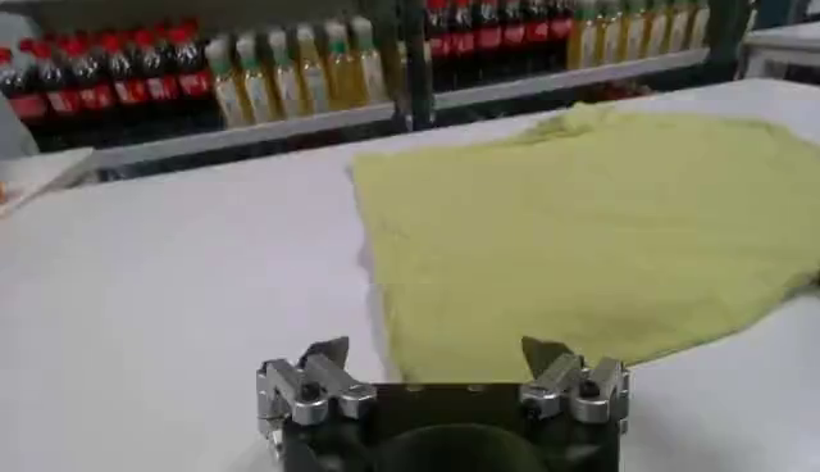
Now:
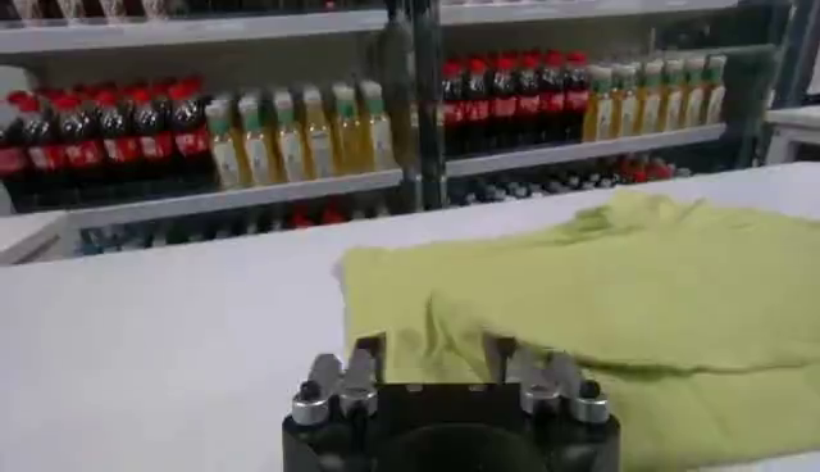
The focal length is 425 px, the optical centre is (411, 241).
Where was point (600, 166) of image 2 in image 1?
[585, 94]
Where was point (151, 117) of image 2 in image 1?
[156, 59]
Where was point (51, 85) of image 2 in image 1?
[55, 32]
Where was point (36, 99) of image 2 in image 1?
[46, 46]
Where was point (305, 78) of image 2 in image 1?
[296, 17]
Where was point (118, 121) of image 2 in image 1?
[125, 64]
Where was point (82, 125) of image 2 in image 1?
[92, 69]
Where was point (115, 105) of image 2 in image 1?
[121, 50]
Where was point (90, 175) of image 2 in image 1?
[105, 117]
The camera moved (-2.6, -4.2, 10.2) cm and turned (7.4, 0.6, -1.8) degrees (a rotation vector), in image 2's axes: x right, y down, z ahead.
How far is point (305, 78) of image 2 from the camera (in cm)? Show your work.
Match in image 1: (296, 17)
Lens distortion: small
With the camera's turn undone = (296, 17) rotated by (-7.4, -0.6, 1.8) degrees = (304, 79)
Disparity in x = 304 - 305 = -1 px, too small to triangulate
Depth by eye ~ 121.5 cm
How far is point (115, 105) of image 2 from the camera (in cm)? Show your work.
Match in image 1: (121, 50)
Lens distortion: small
With the camera's turn undone = (121, 50) rotated by (-7.4, -0.6, 1.8) degrees = (134, 103)
Disparity in x = 134 - 115 = 19 px
Pixels from centre = 134 - 411 = -277 px
Depth = (focal length * move right - pixels from centre * move ahead) / disparity = (425 * (-2.6) - (-277) * 10.2) / 19 = (-1105 - (-2825.4)) / 19 = 1720.4 / 19 = 90.5 cm
